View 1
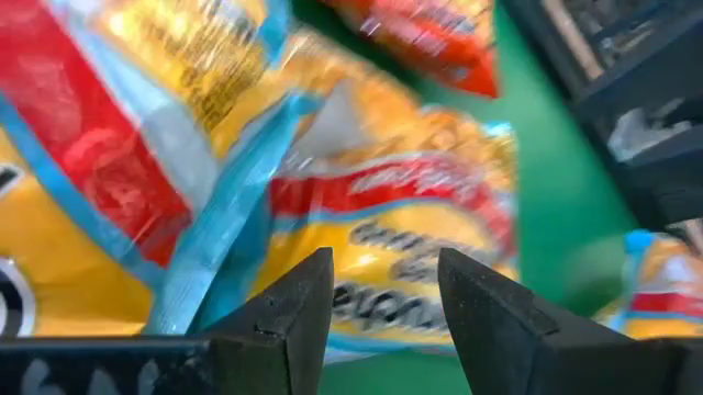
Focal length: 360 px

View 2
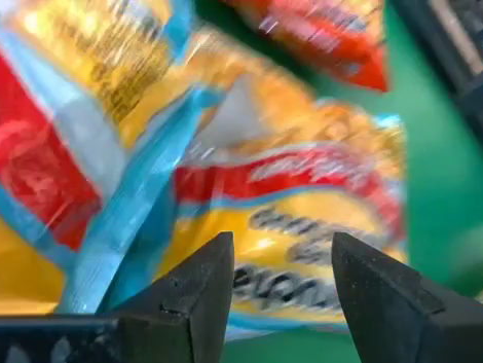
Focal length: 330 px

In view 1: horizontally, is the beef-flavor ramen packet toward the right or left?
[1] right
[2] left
2
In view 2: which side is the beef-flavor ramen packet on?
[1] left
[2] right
1
